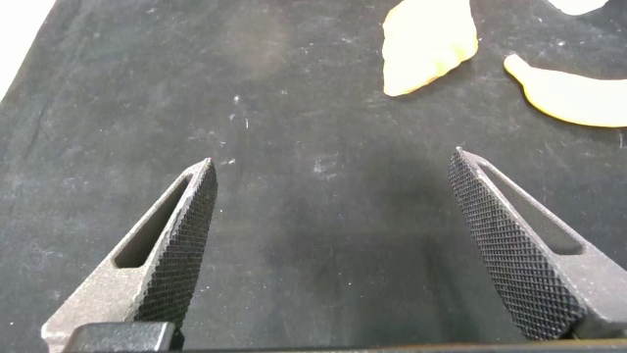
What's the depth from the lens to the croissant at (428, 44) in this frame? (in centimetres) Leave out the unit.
28.3
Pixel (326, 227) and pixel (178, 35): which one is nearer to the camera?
pixel (326, 227)
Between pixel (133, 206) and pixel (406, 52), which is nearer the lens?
pixel (133, 206)
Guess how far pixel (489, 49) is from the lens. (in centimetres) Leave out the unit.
31.1
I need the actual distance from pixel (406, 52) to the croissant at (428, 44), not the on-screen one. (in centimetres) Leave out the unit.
2.0
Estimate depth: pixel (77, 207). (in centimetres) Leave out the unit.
21.8
